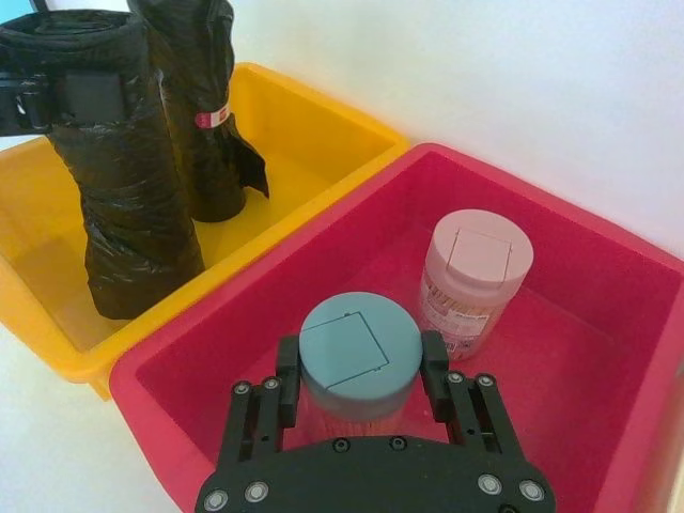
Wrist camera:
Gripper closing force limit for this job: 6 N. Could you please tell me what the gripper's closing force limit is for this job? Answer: 6 N
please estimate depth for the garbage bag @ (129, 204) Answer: ~21.2 cm
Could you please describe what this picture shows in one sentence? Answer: A black gripper is at a blue-lidded jar in a red bin that also holds a pink-lidded jar, while a yellow bin beside it holds two black rolls that look like garbage bags.
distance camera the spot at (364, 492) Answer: ~9.0 cm
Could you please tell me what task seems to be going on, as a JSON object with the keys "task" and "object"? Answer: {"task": "picking up or placing a jar in a bin", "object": "blue-lidded jar"}
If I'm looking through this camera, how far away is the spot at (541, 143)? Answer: ~25.4 cm
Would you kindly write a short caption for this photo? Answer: A gripper handles a lidded jar in a red bin beside a yellow bin of black rolls.
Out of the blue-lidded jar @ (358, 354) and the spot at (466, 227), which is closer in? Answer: the blue-lidded jar @ (358, 354)
